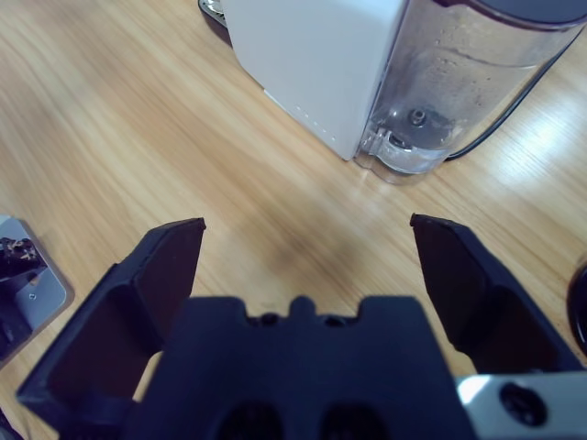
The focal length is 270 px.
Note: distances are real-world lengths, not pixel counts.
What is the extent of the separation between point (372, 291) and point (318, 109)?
17.0cm

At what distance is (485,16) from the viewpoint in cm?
11.1

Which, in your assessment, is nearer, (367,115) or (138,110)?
(367,115)

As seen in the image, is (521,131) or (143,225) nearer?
(143,225)

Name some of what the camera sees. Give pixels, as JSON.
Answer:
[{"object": "black cable", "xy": [527, 87]}, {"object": "clear water tank", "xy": [459, 83]}]

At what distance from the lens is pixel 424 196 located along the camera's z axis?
0.265m

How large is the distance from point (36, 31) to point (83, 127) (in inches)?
7.27

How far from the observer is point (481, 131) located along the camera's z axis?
0.282 metres

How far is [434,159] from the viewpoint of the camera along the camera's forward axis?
223 millimetres

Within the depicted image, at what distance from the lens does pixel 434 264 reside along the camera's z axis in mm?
103

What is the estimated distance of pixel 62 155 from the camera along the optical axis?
0.911 ft

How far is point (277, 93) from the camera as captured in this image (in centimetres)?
28.2

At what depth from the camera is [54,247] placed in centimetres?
25.3

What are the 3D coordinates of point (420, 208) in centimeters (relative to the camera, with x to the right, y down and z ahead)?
(11.5, -2.3, 26.2)

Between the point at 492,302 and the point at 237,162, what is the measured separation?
9.77 inches

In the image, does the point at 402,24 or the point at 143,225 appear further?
the point at 143,225

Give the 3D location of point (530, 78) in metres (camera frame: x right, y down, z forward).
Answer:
(0.257, -0.173, 0.297)

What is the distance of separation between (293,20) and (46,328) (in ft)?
1.059
